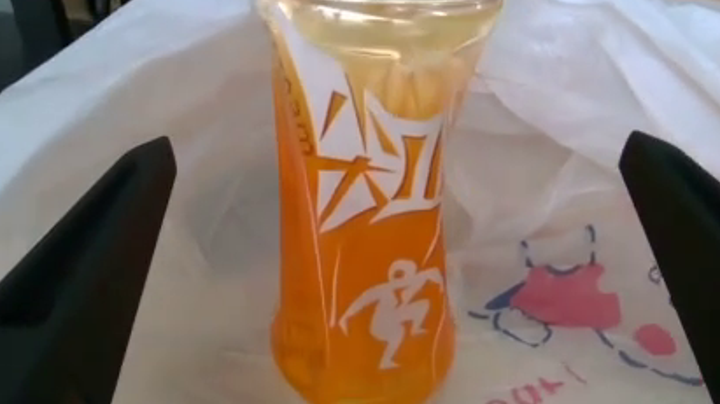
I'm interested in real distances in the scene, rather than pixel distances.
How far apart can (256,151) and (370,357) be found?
0.301 feet

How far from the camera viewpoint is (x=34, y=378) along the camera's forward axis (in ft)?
0.226

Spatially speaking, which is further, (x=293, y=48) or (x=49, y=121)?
(x=293, y=48)

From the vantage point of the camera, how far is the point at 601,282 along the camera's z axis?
270 mm

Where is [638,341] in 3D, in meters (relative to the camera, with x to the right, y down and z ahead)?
(0.123, 0.062, 0.255)

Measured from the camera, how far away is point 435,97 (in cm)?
13.4

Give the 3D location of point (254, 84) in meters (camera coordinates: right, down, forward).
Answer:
(-0.034, -0.037, 0.178)

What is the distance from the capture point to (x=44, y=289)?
3.23 inches

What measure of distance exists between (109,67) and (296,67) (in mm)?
41

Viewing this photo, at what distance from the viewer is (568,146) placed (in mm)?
255

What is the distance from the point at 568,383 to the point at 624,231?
83 mm

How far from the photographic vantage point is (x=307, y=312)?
0.181 metres

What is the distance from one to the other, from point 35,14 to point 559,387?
0.505m

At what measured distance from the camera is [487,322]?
10.32 inches

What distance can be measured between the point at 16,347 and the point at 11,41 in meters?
0.561

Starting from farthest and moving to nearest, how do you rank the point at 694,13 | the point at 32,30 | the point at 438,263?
1. the point at 32,30
2. the point at 694,13
3. the point at 438,263

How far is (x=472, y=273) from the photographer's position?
0.927ft

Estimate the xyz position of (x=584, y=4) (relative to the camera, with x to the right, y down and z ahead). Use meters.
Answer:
(0.094, -0.083, 0.236)

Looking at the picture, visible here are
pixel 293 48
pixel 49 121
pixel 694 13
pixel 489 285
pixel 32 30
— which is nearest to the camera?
pixel 49 121

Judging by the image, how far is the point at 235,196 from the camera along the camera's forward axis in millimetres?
232

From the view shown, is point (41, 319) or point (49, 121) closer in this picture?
point (41, 319)

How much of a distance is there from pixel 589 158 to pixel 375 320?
0.150 meters
